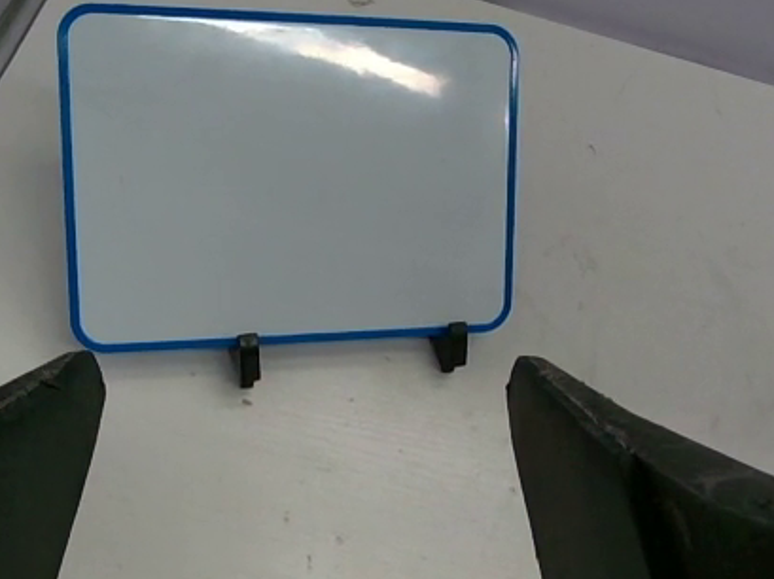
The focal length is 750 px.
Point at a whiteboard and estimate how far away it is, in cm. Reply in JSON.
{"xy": [286, 176], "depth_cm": 47.4}
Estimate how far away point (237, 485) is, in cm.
46.4
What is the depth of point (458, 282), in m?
0.515
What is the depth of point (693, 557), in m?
0.074
